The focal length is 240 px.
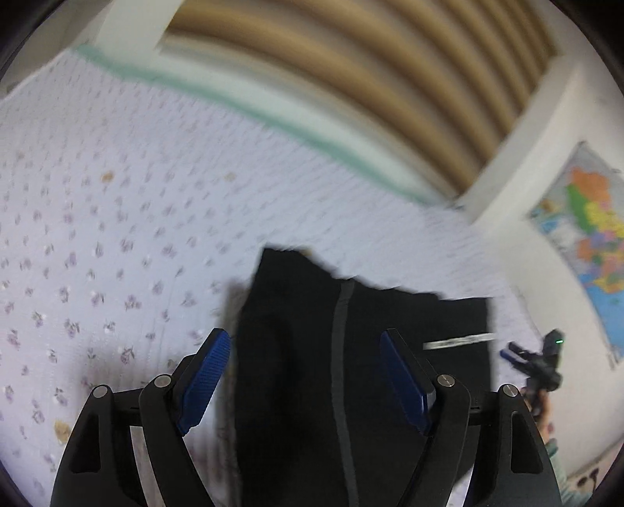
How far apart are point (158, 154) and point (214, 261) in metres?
0.243

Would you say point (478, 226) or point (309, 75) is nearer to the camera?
point (309, 75)

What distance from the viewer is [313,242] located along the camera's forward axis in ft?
1.427

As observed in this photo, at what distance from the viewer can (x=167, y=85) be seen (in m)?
0.459

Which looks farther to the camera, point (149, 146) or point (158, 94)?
point (158, 94)

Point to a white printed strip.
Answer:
(456, 342)

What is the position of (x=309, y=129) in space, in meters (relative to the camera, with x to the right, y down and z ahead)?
(-0.002, -0.471, 0.740)

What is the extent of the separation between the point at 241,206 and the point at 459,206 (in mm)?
1081

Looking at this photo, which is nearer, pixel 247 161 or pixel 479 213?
pixel 247 161

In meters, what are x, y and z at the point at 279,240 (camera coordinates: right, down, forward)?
(-0.050, -0.040, 0.382)

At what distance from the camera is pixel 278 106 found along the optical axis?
66.6 centimetres

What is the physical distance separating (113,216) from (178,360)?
0.641 ft

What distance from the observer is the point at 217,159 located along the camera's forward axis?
415mm

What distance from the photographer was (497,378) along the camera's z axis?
47.7cm

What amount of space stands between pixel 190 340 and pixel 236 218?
0.681ft

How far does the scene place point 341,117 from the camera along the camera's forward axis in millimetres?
718

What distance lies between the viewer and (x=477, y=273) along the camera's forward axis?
2.402ft

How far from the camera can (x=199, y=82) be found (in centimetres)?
54.3
